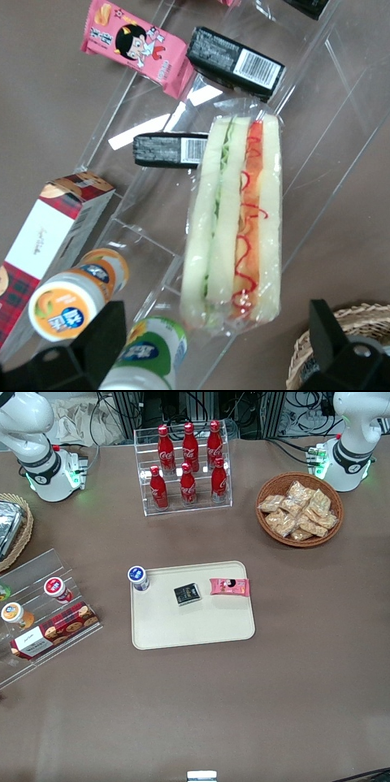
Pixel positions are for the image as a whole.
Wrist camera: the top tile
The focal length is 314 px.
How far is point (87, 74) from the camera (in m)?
0.381
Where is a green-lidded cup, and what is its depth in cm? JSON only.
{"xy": [148, 351], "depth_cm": 22.1}
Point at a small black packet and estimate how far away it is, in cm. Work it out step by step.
Pixel: (169, 148)
Opposite edges: (169, 168), (170, 133)
Size in pixels = √((170 − 169)² + (168 − 133)²) = 35 px
Real size ≈ 2.8 cm
Distance from the camera = focal length × real size ÷ size in pixels = 314 × 2.8 ÷ 35 = 25.1 cm
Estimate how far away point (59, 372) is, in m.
0.088
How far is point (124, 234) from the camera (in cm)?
41.2
